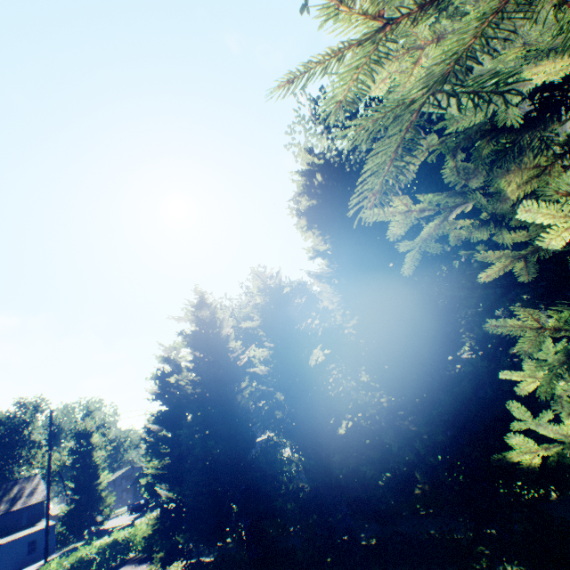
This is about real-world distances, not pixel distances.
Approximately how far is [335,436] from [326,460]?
134cm

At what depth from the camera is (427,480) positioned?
7.37 m

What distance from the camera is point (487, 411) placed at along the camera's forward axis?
7742mm

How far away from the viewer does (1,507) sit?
137 feet

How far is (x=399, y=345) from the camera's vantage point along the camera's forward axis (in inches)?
357

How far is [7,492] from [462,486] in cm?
6597

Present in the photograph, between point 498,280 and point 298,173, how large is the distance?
34.5 feet

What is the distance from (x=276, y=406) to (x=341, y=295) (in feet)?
17.8

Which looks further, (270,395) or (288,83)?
(270,395)

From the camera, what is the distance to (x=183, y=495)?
16.1 metres

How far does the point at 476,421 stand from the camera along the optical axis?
7965 mm

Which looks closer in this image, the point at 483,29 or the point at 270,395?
the point at 483,29

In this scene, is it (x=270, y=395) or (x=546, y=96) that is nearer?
(x=546, y=96)

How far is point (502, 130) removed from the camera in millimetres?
2555

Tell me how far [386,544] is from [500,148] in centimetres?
1292

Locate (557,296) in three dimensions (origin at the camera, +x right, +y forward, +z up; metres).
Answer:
(4.77, 4.98, -0.19)

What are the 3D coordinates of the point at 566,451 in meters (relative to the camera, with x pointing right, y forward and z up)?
(3.33, 3.37, -1.96)

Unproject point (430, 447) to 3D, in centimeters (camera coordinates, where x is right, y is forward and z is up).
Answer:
(401, 785, -448)

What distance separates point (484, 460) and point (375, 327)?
489 cm

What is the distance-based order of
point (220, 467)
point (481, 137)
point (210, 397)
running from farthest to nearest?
point (210, 397)
point (220, 467)
point (481, 137)

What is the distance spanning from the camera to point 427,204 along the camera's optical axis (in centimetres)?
455

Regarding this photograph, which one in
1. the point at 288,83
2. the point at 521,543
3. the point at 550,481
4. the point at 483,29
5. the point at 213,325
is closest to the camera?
the point at 483,29

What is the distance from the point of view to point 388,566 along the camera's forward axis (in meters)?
8.80
